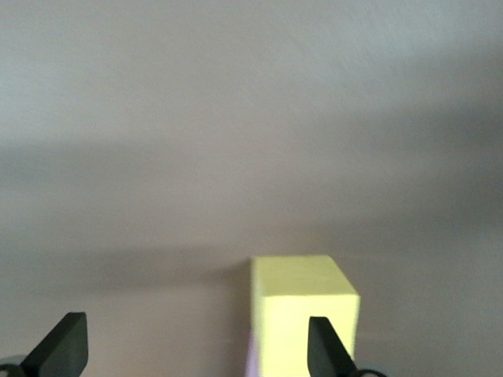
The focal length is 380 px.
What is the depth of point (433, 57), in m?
0.257
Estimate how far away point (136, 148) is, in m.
0.274
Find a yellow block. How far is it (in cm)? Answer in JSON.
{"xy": [295, 290], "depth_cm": 23.7}
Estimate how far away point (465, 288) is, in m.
0.297
